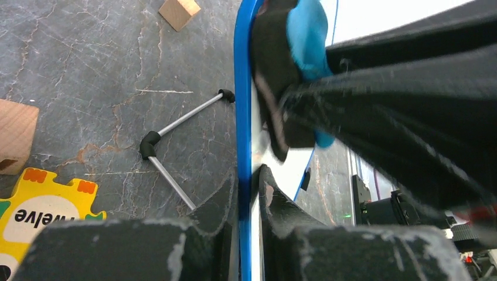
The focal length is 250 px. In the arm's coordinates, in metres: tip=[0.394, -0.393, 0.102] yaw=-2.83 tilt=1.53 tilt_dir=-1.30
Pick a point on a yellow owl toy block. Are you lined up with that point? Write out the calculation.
Yellow owl toy block: at (46, 201)
Where the gripper would land if lowered straight down: (249, 172)
Error right in the picture ≈ -0.081 m
Error up in the picture ≈ -0.020 m
Picture right, in the arm's axes = (cos(yaw), sin(yaw)) = (cos(-2.83), sin(-2.83)) = (-0.952, -0.307)
Picture up, in the arm's axes = (-sin(yaw), cos(yaw)) = (0.307, -0.952)
Move = error right × picture right + error up × picture up = -0.081 × (-0.952, -0.307) + (-0.020) × (0.307, -0.952) = (0.071, 0.044) m
Target = tip + move = (0.394, -0.393) + (0.071, 0.044) = (0.465, -0.349) m
Distance to move = √(0.071² + 0.044²) = 0.084 m
Lined up (within 0.02 m)? 0.084 ≥ 0.02, so no
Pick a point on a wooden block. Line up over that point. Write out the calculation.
Wooden block: at (17, 114)
Where the gripper would land if lowered straight down: (249, 172)
Error right in the picture ≈ -0.110 m
Error up in the picture ≈ 0.014 m
Picture right, in the arm's axes = (cos(yaw), sin(yaw)) = (cos(-2.83), sin(-2.83)) = (-0.952, -0.307)
Picture up, in the arm's axes = (-sin(yaw), cos(yaw)) = (0.307, -0.952)
Move = error right × picture right + error up × picture up = -0.110 × (-0.952, -0.307) + 0.014 × (0.307, -0.952) = (0.109, 0.020) m
Target = tip + move = (0.394, -0.393) + (0.109, 0.020) = (0.503, -0.373) m
Distance to move = √(0.109² + 0.020²) = 0.111 m
Already lined up (within 0.02 m)? 0.111 ≥ 0.02, so no
